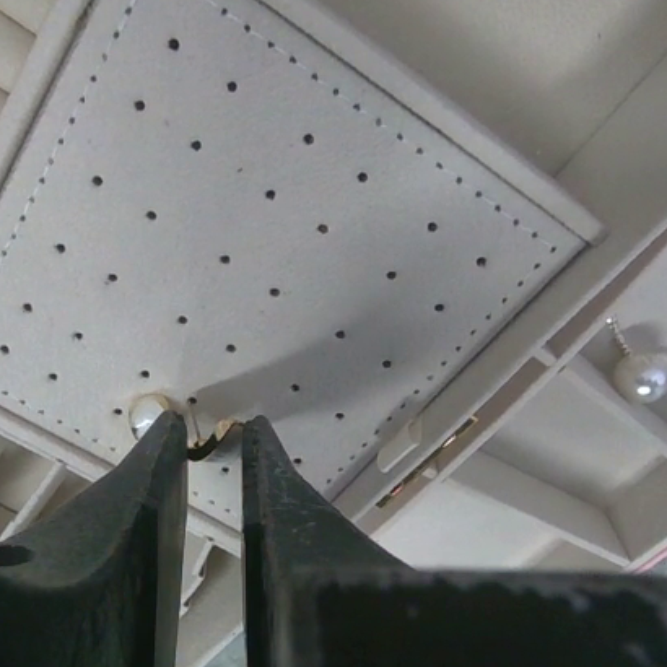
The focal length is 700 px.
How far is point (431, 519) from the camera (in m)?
0.258
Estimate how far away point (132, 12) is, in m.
0.116
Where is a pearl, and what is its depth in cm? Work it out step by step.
Position in the image: (640, 376)
Edges: (618, 363), (663, 395)
Apparent size = √((663 - 618)² + (395 - 363)²) = 55 px
Actual size ≈ 1.6 cm
Depth = focal length × actual size / apparent size = 700 × 1.6 / 55 = 20.4 cm
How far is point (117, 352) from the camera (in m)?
0.150
